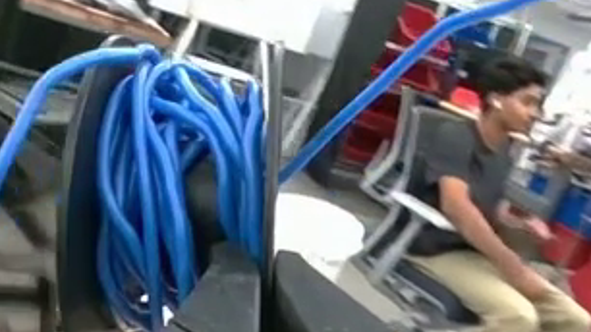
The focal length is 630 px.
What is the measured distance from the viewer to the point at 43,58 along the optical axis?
8.941 feet

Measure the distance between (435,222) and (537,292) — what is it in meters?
0.439

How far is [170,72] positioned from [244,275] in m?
0.047

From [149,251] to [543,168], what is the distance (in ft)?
12.679

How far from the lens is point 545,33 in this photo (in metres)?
5.798

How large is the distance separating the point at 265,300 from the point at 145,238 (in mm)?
32

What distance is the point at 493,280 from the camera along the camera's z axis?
222.7cm

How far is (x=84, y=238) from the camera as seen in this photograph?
11.3 centimetres

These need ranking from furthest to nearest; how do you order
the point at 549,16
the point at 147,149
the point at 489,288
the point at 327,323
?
the point at 549,16, the point at 489,288, the point at 147,149, the point at 327,323

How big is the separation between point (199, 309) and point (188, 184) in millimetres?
43

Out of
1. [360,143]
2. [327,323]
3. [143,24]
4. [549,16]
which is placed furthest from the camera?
[549,16]

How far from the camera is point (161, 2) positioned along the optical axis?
4.947 metres

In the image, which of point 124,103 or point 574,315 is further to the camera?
point 574,315

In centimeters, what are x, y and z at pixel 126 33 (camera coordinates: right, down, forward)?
(-66.3, -51.7, 237.6)

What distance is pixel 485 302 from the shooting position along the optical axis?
217.9 cm

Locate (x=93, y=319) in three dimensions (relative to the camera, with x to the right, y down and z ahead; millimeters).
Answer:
(-40, 30, 118)

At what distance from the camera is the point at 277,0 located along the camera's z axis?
16.977 ft

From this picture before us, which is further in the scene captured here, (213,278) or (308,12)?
(308,12)

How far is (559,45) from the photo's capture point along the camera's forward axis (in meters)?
5.776

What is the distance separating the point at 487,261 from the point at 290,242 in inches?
31.47

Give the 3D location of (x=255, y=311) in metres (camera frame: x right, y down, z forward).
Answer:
(-0.005, 0.018, 0.078)

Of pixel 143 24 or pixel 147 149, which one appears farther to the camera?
pixel 143 24

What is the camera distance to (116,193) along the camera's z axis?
114 millimetres
